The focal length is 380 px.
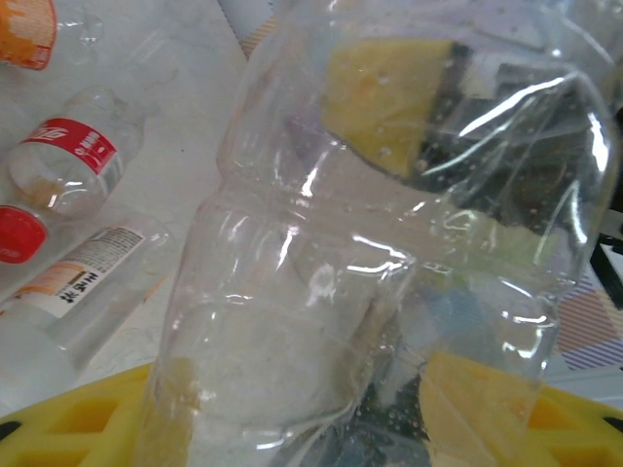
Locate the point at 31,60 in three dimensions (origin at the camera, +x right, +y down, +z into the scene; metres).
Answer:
(-0.204, -0.130, 0.282)

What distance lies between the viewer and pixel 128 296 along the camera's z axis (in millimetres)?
239

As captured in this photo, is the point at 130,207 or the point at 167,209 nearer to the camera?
the point at 130,207

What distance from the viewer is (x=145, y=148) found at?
38.6 cm

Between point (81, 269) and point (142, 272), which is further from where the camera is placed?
point (142, 272)

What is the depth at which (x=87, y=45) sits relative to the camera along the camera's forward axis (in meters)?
0.304

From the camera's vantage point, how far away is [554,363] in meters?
0.621

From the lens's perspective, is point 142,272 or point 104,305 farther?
point 142,272

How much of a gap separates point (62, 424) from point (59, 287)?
17.3 centimetres

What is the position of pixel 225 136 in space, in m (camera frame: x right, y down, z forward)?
(-0.109, -0.133, 0.517)

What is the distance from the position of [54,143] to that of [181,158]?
193mm

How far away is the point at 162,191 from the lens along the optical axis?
38.0cm

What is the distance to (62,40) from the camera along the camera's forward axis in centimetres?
28.8

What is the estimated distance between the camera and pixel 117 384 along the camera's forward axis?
0.071m

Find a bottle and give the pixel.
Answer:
(389,292)

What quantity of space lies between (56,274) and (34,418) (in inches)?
7.13

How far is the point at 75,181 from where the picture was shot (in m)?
0.239

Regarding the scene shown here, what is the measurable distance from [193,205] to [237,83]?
12.30 inches
